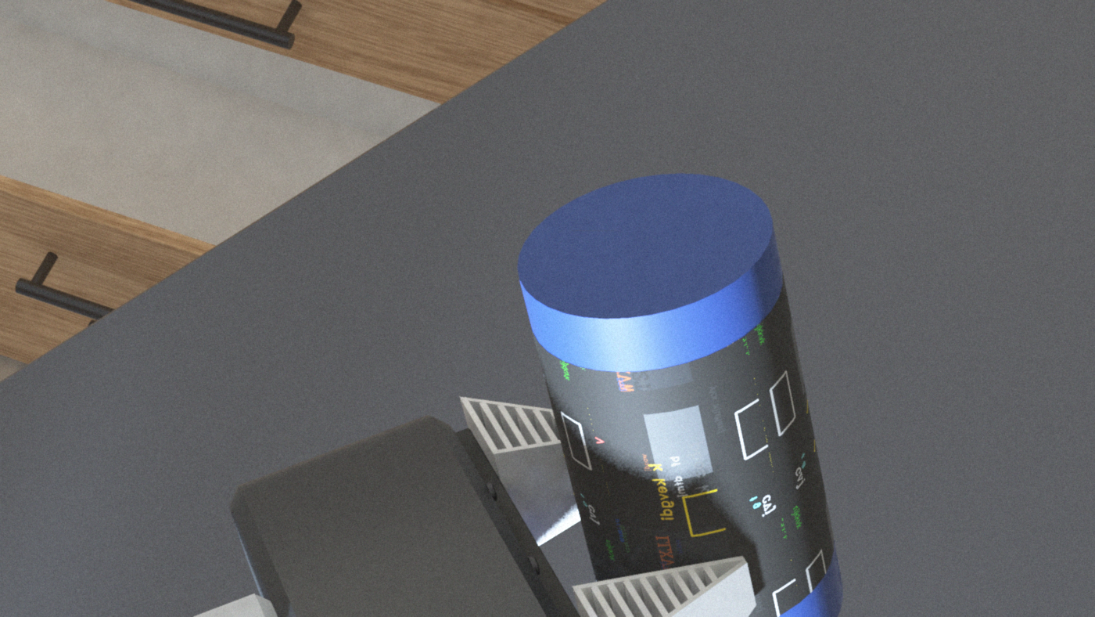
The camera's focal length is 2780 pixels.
Q: Distance from pixel (1059,404) to pixel (409,428)? (Unit: cm) A rough figure will do. Leave out the unit.
A: 47
Q: Taking depth into account, what's the distance between pixel (644,495) and pixel (425,532)? (Unit: cm) A rough figure will do. Leave out the unit.
A: 6
Q: Checking: how far is pixel (686,167) from my camera right now? (Unit: cm) A rough figure will do. Leave out the unit.
A: 119
Q: Pixel (425,532) — depth? (Unit: cm) A rough figure will do. Leave out the unit.
A: 68
Q: For this image, is pixel (644,495) less than 96 cm away from the camera? (yes/no)
A: yes
